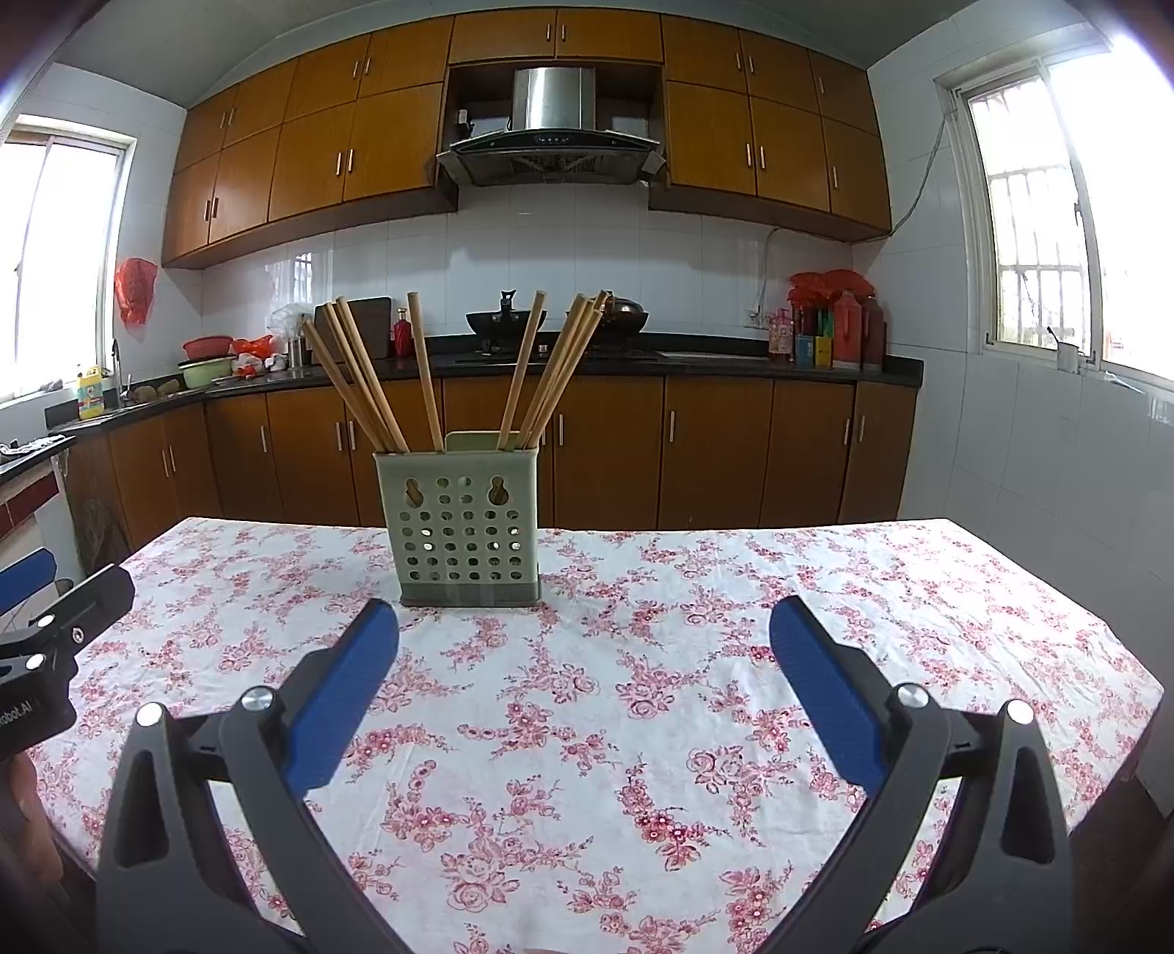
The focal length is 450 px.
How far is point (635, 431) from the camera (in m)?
1.524
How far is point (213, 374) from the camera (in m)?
1.588
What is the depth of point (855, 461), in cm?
159.4
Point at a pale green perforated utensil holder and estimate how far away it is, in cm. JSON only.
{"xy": [462, 548], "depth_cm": 35.9}
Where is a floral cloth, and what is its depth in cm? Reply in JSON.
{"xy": [605, 766], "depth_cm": 22.0}
